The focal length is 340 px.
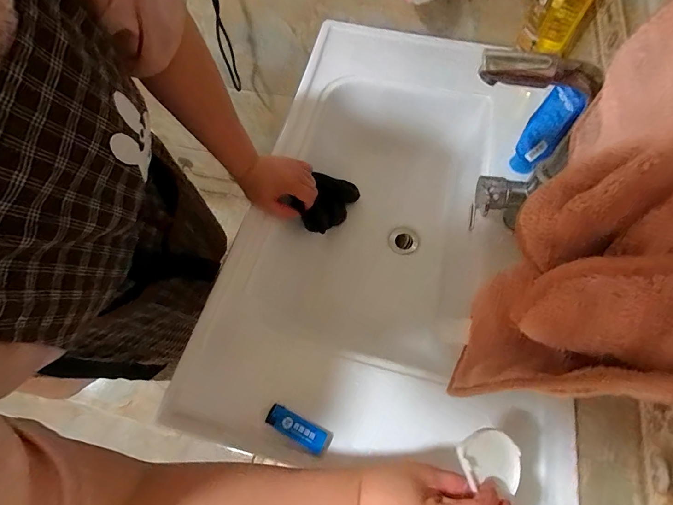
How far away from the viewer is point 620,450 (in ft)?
1.068

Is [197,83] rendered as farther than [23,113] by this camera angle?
Yes

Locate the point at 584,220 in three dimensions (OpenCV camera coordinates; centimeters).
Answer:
(14.6, -1.9, 20.3)

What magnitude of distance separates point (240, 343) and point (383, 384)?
19.5 centimetres

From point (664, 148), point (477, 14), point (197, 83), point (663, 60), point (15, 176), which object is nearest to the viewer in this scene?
point (664, 148)

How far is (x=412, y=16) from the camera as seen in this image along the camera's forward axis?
2.244 ft

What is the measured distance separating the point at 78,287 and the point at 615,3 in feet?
2.514

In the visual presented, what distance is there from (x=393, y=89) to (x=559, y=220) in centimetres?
56.0

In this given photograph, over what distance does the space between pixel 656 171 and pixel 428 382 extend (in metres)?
0.332

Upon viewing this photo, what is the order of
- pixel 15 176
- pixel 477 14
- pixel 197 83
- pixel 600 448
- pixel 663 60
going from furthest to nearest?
1. pixel 477 14
2. pixel 197 83
3. pixel 600 448
4. pixel 663 60
5. pixel 15 176

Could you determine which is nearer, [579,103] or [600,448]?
[600,448]

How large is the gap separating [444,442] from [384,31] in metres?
0.754

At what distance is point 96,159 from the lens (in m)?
0.237

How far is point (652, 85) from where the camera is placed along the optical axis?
22.2 centimetres

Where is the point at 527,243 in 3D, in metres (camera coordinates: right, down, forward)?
(0.133, -0.006, 0.240)

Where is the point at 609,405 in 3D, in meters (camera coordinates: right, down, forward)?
(0.276, 0.155, 0.350)

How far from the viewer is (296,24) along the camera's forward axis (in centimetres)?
76.4

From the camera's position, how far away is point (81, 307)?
10.20 inches

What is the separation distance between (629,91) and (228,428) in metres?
0.489

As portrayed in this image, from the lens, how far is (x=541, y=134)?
0.507 m

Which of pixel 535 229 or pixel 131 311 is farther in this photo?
pixel 131 311

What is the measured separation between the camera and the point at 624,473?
1.027 feet

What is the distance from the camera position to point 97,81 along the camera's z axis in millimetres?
228
